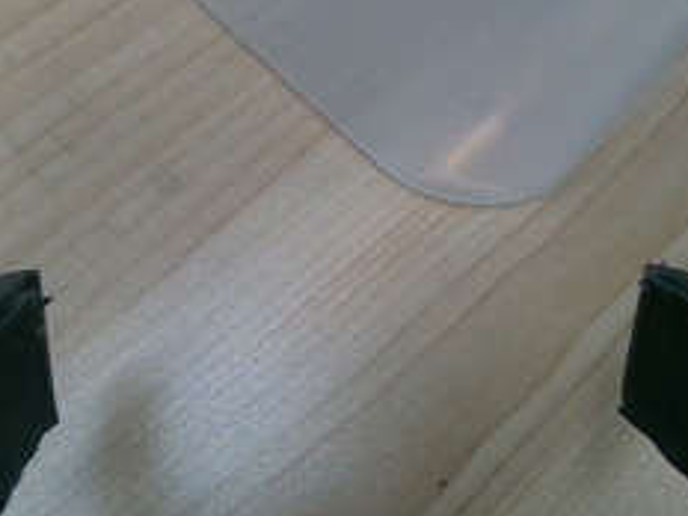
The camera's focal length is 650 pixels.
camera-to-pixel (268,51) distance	15.1 cm.
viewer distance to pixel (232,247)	13.1 cm.
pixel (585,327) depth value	13.1 cm.
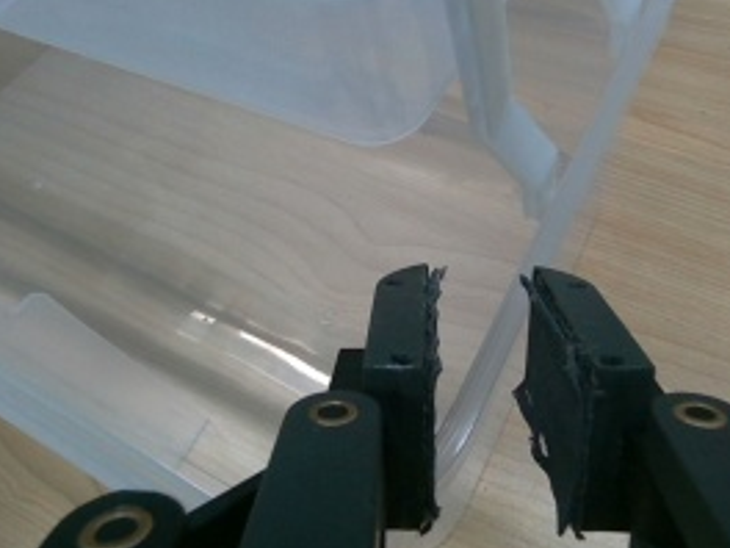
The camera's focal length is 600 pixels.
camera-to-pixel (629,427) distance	7.3 cm.
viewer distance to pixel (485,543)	17.8 cm.
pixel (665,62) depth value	26.3 cm.
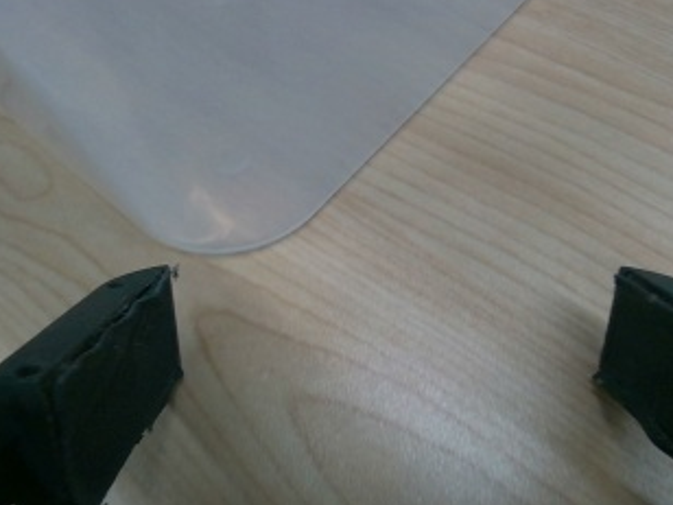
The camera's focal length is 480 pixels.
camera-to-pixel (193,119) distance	13.0 cm.
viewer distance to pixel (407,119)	12.9 cm.
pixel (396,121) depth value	12.9 cm.
